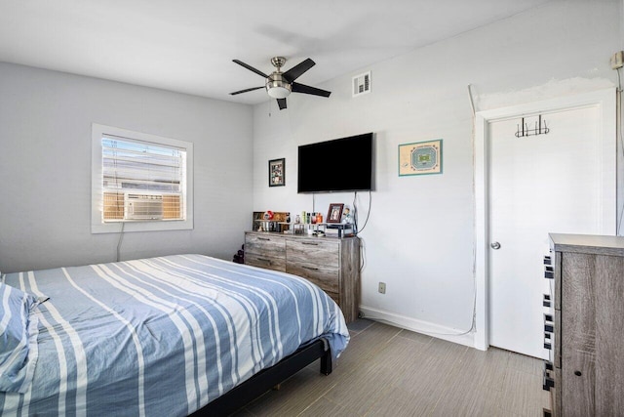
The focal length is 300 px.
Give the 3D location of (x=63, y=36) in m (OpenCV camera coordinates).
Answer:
(-2.13, -1.47, 2.53)

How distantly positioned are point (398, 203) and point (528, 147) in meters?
1.19

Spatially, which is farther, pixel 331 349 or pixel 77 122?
pixel 77 122

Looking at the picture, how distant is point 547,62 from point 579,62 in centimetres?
20

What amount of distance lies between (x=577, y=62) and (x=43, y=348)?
11.7 ft

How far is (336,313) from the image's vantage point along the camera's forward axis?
2.19 m

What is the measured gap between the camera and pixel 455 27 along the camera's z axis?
2598 millimetres

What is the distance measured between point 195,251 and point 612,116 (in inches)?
172

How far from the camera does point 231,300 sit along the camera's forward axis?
169 cm

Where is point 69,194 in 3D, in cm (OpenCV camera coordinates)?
(-258, -15, 314)

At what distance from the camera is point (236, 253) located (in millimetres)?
4449

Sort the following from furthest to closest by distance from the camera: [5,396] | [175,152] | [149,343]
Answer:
1. [175,152]
2. [149,343]
3. [5,396]

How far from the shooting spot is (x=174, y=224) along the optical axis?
3.84 metres

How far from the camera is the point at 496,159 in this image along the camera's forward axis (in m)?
2.56

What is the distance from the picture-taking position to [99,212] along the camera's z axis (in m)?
3.32

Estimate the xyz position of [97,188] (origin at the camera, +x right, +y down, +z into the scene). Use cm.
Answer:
(-241, -22, 330)

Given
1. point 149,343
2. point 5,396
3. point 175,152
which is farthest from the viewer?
point 175,152

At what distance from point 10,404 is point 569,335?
6.41 feet

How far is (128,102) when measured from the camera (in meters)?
3.50

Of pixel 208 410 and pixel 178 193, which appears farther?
pixel 178 193

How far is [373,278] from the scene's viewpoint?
3.27m

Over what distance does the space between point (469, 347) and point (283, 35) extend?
3225mm

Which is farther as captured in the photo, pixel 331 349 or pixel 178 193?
pixel 178 193
